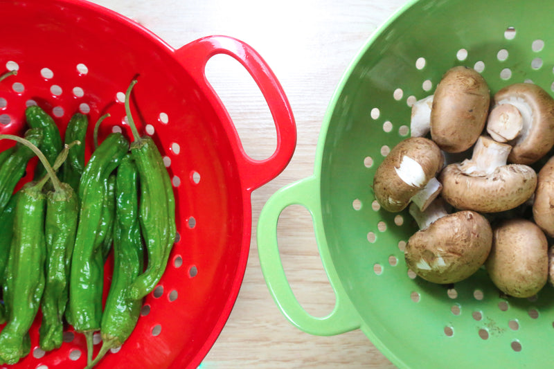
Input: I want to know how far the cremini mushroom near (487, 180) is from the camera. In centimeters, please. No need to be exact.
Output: 22 centimeters
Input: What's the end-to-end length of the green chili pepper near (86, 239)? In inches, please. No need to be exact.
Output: 4 inches
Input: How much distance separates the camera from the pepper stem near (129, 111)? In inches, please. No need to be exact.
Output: 9 inches
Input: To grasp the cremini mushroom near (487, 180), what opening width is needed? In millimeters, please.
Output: 43 millimeters
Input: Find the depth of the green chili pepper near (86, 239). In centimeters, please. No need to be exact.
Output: 25 centimeters
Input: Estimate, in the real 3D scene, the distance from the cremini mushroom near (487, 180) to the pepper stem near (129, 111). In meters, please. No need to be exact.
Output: 0.17 meters
